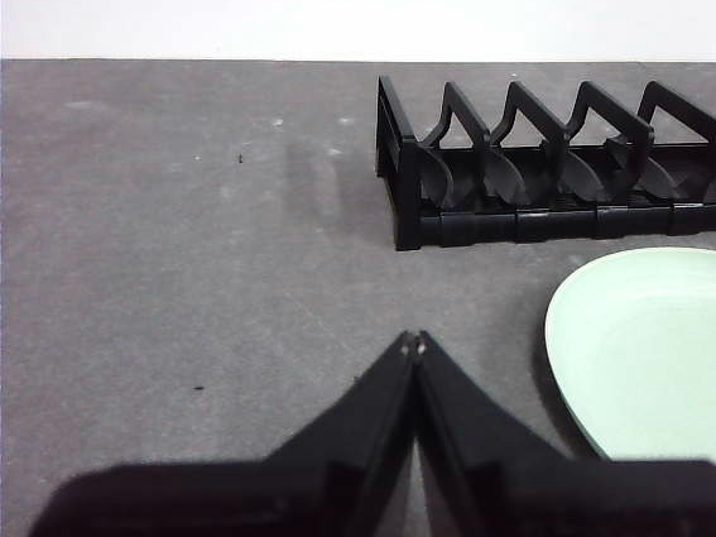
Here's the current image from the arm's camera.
Q: lateral offset of the pale green plate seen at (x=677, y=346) from the end effector's fingertips.
141 mm to the right
Tell me how far the end effector's fingertips are from the black plate rack seen at (x=486, y=190).
272 mm
What forward advance puts the fingertips level with the pale green plate?
153 mm
